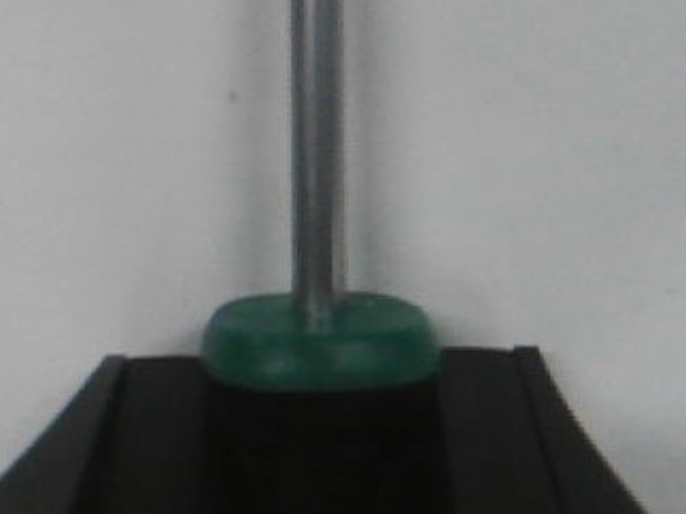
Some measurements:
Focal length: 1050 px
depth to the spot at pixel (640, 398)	13 centimeters
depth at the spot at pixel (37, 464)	9 centimeters
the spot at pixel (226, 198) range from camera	12 centimeters
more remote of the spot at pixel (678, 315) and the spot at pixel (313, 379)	the spot at pixel (678, 315)
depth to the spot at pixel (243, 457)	11 centimeters
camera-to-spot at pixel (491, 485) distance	9 centimeters
